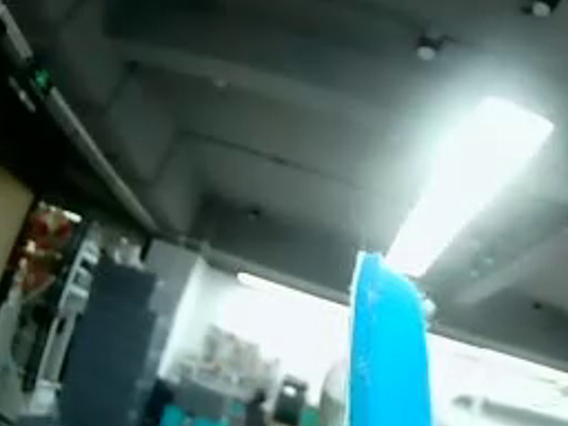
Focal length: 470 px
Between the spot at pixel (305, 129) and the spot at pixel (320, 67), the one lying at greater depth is the spot at pixel (305, 129).
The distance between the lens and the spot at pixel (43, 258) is 4.4 m.
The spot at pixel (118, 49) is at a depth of 3.3 m.
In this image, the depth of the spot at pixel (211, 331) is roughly 4.7 m.
